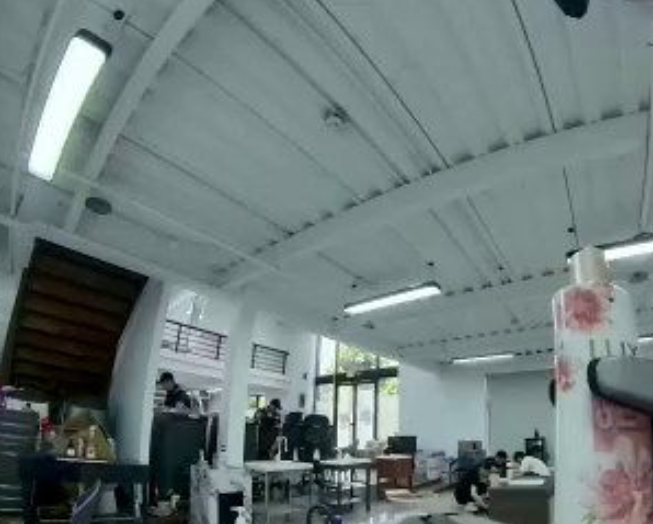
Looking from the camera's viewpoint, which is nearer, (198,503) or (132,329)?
(198,503)

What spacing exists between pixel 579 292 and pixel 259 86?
202.7 cm

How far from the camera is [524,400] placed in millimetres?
4002

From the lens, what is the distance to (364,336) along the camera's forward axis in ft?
15.888

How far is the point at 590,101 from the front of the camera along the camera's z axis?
4.913ft

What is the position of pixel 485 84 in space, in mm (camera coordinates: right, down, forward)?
(778, -996, 1629)

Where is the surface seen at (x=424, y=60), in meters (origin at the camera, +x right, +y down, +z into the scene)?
(0.433, -1.046, 1.604)

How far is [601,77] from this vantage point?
135.7 cm

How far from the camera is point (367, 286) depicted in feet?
13.006

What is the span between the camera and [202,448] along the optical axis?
326.1 cm

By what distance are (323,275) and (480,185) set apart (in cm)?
217.7

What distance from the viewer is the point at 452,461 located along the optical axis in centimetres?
403.5

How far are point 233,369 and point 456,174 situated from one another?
9.852 ft

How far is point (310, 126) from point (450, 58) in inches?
34.82

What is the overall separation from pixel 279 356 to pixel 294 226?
3.254 m

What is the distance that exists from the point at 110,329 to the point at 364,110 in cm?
384.2

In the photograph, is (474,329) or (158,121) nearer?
(158,121)

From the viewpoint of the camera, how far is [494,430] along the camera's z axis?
405.5cm

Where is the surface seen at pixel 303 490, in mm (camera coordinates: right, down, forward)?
(-479, 3161, 4013)

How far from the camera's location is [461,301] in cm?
377.5

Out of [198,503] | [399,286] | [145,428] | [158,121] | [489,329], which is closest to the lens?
[158,121]

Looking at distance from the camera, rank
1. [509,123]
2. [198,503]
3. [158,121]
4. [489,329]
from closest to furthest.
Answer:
[509,123] < [158,121] < [198,503] < [489,329]

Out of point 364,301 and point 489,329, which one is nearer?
point 364,301
